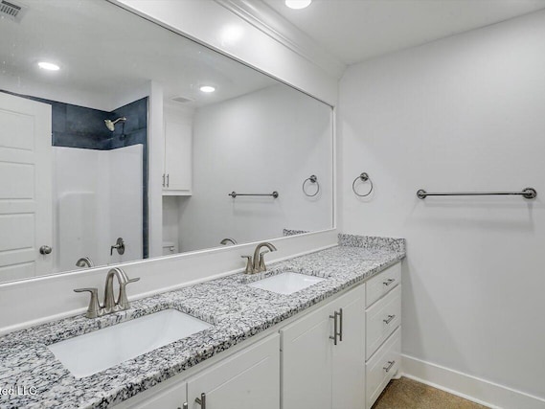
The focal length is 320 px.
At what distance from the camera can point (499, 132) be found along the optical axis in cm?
203

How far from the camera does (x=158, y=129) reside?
4.78ft

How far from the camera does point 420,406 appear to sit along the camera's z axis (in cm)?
204

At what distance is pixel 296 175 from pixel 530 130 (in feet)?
4.67

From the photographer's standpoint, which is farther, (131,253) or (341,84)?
(341,84)

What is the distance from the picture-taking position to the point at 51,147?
1.09 metres

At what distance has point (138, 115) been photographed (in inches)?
53.3

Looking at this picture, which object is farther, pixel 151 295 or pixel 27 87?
pixel 151 295

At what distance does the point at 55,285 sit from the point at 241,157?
1.20 metres

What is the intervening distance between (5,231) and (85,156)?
367 mm

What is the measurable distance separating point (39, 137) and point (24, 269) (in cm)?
45

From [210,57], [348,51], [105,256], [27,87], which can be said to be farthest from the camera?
[348,51]

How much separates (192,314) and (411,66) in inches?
88.8

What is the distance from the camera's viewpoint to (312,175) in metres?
2.45

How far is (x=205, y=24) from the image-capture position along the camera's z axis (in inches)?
59.4

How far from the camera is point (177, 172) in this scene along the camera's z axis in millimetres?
1581

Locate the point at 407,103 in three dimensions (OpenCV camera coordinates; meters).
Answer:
(0.99, -0.74, 2.36)

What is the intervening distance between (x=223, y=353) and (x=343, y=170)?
6.62 ft

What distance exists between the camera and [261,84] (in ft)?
6.42

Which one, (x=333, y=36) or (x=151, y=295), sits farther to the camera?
(x=333, y=36)

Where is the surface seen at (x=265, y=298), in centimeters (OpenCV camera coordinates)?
(-3, 39, 132)

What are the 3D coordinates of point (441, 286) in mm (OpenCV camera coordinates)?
(1167, 572, 2249)

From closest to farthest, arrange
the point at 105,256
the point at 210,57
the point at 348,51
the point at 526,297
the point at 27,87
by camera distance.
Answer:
the point at 27,87, the point at 105,256, the point at 210,57, the point at 526,297, the point at 348,51
